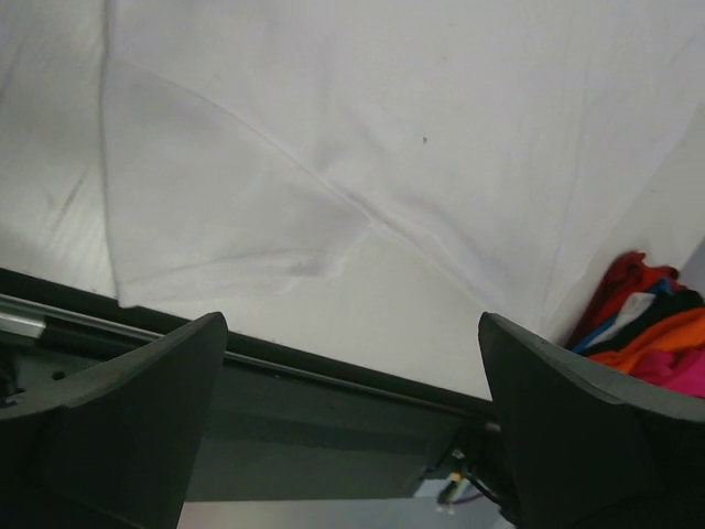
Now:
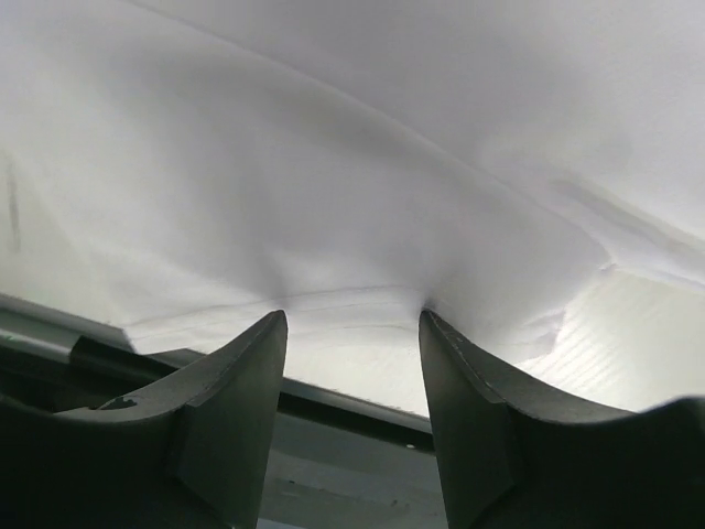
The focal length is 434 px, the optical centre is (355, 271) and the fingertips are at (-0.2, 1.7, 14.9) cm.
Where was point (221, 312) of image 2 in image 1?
[190, 270]
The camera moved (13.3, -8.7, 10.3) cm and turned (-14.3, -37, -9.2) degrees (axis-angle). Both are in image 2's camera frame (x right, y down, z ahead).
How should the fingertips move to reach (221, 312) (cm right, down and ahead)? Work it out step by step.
Match in image 1: (190, 270)
Lens distortion: small
Corrected for the turn = (190, 270) rotated by (14.3, 37, 9.2) degrees = (492, 154)
Parallax in x = 492 - 221 = 271 px
Pixels from centre = 492 - 355 = 137 px
Depth = (focal length * move right - pixels from centre * move ahead) / parallax = (434 * 13.3 - 137 * 10.3) / 271 = (5772.2 - 1411.1) / 271 = 4361.1 / 271 = 16.1 cm
Right of the camera = (x - centre x) * depth / focal length = (221 - 355) * 16.1 / 434 = -5.0 cm
Down from the camera = (y - centre y) * depth / focal length = (312 - 271) * 16.1 / 434 = 1.5 cm
Offset = (right, down, depth) - fingertips = (-5.0, 1.5, 16.1) - (-0.2, 1.7, 14.9) = (-4.8, -0.2, 1.2) cm
Between the fingers? maybe
